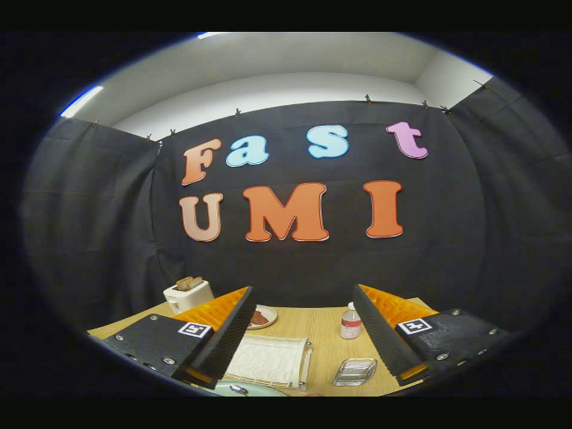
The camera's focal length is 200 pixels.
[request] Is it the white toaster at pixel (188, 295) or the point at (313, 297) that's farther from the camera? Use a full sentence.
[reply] As for the white toaster at pixel (188, 295) and the point at (313, 297), the farther away is the point at (313, 297).
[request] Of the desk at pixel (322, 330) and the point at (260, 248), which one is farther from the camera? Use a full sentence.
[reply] Comparing how far the point at (260, 248) and the desk at pixel (322, 330) are from the camera, the farther is the point at (260, 248).
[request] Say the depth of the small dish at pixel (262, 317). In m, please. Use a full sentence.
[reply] Measured from the camera, the small dish at pixel (262, 317) is 0.648 m away.
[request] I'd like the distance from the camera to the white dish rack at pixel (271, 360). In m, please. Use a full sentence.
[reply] Looking through the camera, the white dish rack at pixel (271, 360) is about 0.380 m away.
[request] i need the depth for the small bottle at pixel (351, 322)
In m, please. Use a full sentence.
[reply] The small bottle at pixel (351, 322) is at a depth of 0.404 m.
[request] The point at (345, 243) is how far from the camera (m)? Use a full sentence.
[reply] Along the camera's viewing axis, the point at (345, 243) is 0.703 m out.
